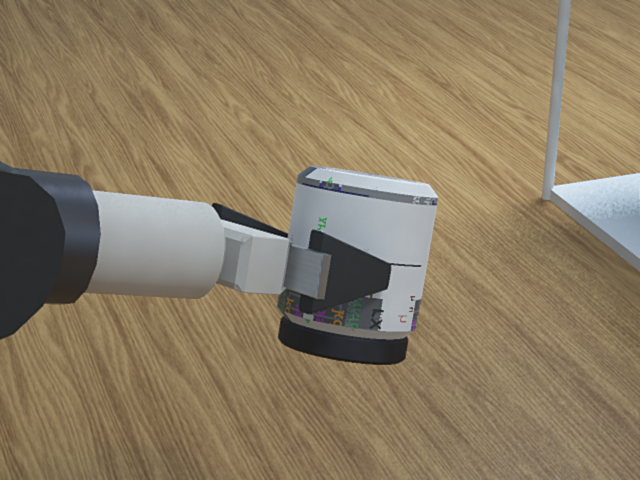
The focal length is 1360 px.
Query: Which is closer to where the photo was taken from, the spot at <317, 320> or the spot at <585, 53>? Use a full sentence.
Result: Out of the spot at <317, 320> and the spot at <585, 53>, closest to the camera is the spot at <317, 320>.
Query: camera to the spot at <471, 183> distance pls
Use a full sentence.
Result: From the lens, the spot at <471, 183> is about 1542 millimetres away.
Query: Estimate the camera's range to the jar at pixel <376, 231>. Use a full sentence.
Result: In camera coordinates, the jar at pixel <376, 231> has a depth of 743 millimetres.
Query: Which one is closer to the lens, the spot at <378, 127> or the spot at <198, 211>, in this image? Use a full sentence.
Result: Between the spot at <378, 127> and the spot at <198, 211>, the one closer to the camera is the spot at <198, 211>.
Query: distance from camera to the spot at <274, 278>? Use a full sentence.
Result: The camera is separated from the spot at <274, 278> by 704 millimetres.
